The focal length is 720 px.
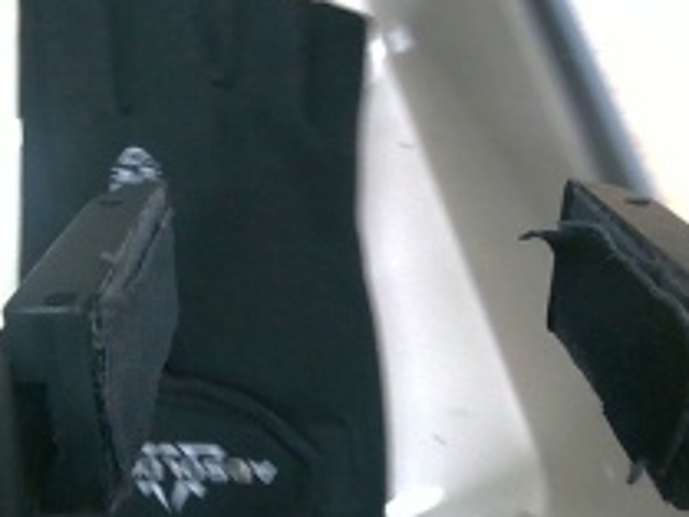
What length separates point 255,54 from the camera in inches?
8.22

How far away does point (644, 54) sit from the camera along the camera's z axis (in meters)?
0.267

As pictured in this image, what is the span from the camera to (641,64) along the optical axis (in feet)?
0.874

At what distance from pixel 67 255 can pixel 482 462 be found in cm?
17.3

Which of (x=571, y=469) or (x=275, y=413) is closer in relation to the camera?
(x=275, y=413)

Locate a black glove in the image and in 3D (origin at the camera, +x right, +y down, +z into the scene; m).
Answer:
[215, 182], at (-0.036, -0.021, 0.200)

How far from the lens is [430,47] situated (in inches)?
8.65

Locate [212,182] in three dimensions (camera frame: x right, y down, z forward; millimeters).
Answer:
(-37, -21, 200)

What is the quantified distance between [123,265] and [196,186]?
118mm

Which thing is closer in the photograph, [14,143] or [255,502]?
[255,502]

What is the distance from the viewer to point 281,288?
0.649ft

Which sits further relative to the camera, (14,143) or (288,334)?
(14,143)

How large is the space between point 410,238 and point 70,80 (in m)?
0.115

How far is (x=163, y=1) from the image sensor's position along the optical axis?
0.696 ft

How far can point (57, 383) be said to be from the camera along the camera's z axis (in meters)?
0.075

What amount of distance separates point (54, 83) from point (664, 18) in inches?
8.64

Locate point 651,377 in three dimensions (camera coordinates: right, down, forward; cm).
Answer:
(3.6, 1.4, 8.5)

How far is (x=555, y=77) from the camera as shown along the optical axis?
0.163 metres
